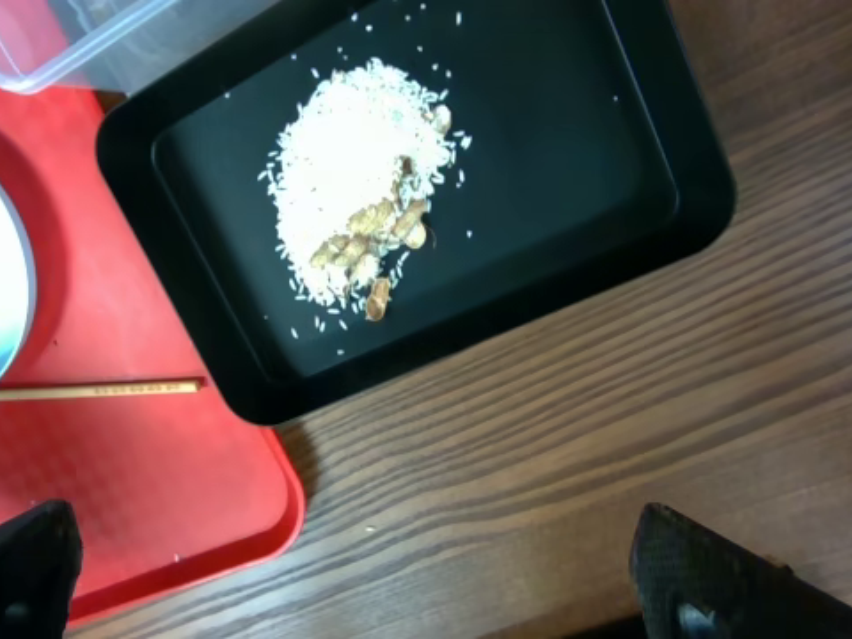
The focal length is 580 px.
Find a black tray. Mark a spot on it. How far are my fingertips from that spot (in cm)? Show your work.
Where the fingertips would meet: at (353, 530), depth ≈ 9.5 cm
Black tray: at (595, 197), depth ≈ 29.3 cm
Ahead = object depth − fingertip depth = 29.3 − 9.5 = 19.8 cm
Right of the fingertips ≈ 12.3 cm
Down from the fingertips ≈ -9.7 cm
Distance = √(ahead² + right² + down²) = √(19.8² + 12.3² + (-9.7)²) = 25.2 cm
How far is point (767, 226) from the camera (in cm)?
28.4
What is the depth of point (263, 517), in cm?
37.6
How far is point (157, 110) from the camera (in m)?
0.307
